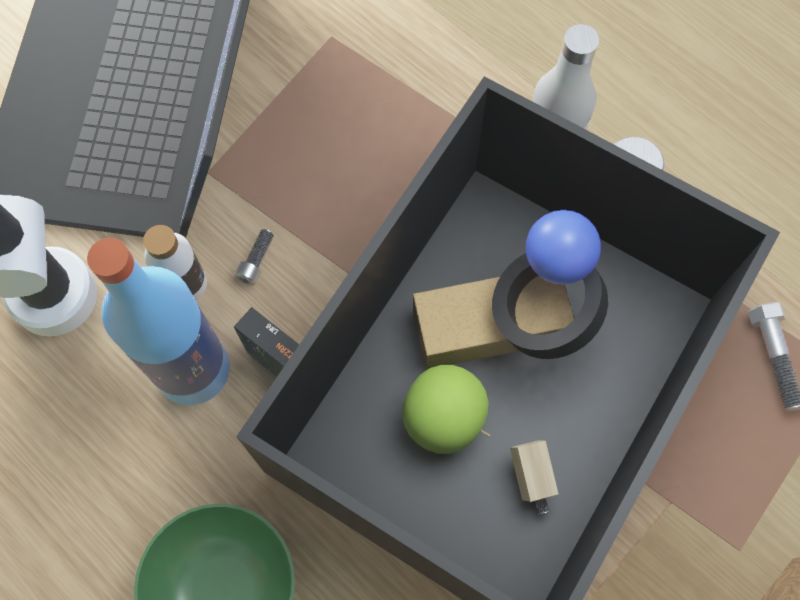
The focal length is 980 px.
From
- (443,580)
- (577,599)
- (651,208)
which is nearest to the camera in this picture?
(577,599)

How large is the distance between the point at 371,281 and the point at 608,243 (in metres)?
0.285

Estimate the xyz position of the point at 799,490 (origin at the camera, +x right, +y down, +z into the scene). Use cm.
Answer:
(67.9, 32.4, 166.7)

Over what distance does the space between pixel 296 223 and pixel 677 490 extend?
0.474 metres

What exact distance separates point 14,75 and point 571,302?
66.7 cm

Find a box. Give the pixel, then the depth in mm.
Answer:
(472,323), 952 mm

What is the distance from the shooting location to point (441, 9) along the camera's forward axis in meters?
1.999

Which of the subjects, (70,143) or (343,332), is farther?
(70,143)

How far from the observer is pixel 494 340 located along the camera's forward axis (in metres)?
0.946

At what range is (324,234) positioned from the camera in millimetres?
1044

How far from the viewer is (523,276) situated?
94.2cm

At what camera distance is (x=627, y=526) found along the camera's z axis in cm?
94.2

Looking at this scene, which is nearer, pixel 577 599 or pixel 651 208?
pixel 577 599

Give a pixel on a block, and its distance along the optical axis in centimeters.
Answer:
(534, 470), 90.8 centimeters

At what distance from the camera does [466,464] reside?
95.8 cm

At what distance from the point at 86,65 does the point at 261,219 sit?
27.6 cm

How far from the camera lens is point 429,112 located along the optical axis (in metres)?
1.093

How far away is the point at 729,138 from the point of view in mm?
1895

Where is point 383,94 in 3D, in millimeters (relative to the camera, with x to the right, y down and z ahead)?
(-19, -231, 1101)
